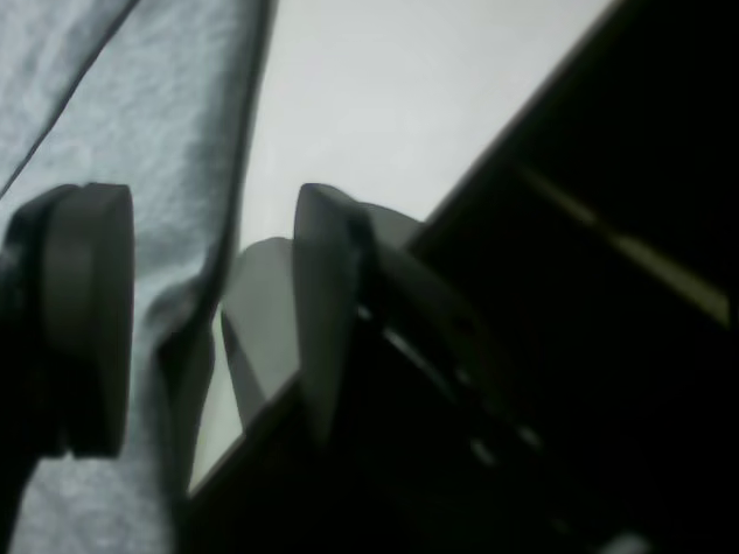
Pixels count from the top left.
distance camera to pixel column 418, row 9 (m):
0.127
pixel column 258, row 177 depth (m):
0.145
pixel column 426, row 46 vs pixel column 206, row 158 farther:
pixel column 206, row 158
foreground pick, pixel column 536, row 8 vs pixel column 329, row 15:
pixel column 536, row 8
